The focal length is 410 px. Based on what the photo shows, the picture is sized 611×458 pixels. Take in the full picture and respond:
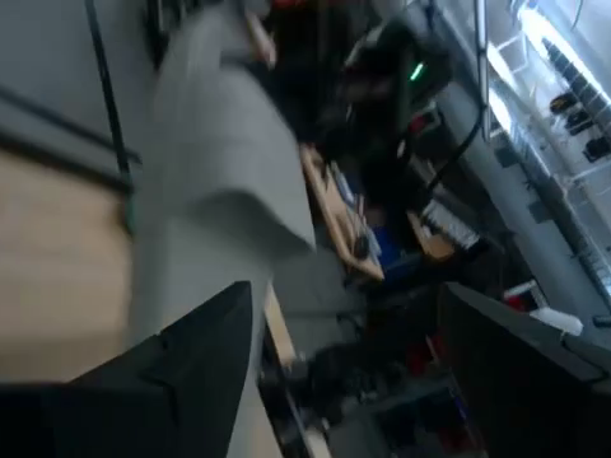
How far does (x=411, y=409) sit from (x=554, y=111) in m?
3.450

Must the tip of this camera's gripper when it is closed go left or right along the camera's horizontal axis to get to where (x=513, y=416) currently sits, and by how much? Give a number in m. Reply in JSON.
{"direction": "right", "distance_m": 0.027}

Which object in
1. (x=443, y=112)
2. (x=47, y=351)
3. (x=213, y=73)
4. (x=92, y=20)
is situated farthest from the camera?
(x=443, y=112)

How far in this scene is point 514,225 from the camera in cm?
506.7

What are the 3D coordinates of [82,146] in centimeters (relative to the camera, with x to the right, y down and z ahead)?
(-109.3, -40.2, 201.6)

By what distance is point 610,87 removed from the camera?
3549 millimetres

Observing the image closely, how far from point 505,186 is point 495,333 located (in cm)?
570.5

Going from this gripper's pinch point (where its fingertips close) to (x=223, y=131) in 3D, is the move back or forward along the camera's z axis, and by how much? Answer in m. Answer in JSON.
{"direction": "forward", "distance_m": 0.097}

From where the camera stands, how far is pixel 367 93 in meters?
0.302

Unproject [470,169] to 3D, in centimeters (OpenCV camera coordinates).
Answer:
(215.4, -77.3, 536.4)

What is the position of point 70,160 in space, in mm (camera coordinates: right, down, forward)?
(-314, -91, 550)

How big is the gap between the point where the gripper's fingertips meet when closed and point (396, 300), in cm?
470.5

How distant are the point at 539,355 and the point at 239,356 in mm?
59

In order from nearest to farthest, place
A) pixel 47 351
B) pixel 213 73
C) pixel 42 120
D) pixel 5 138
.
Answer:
pixel 213 73 < pixel 47 351 < pixel 5 138 < pixel 42 120

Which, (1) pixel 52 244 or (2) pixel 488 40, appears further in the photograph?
(2) pixel 488 40

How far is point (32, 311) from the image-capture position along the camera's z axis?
421 millimetres

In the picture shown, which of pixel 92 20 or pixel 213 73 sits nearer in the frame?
pixel 213 73

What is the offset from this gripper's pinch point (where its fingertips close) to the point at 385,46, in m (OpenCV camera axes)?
(0.046, -0.150, 0.184)

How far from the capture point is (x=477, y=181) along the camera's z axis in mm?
5309

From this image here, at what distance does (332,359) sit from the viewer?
26.03 inches

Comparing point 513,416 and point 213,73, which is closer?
point 513,416

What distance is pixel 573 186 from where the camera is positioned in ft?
14.212

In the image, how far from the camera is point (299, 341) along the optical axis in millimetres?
3037

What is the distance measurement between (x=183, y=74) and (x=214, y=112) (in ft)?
0.114

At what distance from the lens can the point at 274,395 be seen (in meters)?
0.703

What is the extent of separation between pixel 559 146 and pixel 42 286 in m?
4.964

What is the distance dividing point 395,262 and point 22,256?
15.604 feet
